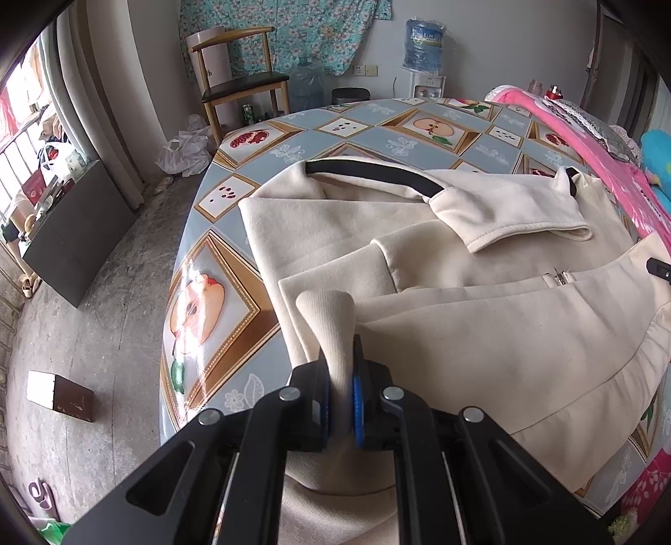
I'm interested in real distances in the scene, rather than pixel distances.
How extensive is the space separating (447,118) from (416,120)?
70 mm

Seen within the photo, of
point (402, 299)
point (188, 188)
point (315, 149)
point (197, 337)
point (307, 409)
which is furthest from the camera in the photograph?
point (188, 188)

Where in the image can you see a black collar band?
[381, 172]

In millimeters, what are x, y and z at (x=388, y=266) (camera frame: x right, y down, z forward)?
(34, -10, 162)

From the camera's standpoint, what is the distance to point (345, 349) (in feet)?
0.330

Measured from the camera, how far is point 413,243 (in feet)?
0.567

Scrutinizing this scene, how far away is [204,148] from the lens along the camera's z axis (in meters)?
1.147

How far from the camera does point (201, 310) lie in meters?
0.182

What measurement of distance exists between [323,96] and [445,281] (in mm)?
1691

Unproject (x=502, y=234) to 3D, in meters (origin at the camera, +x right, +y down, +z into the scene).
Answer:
(0.127, -0.037, 0.164)

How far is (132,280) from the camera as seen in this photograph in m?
0.794

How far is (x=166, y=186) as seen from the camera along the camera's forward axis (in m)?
1.121

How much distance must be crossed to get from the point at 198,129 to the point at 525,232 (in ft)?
5.354

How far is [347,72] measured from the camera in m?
1.336

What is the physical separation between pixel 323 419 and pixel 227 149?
0.396 metres

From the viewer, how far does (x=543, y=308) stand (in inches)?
5.27

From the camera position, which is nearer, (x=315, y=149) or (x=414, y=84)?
(x=315, y=149)

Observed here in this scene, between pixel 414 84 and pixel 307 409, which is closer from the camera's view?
pixel 307 409
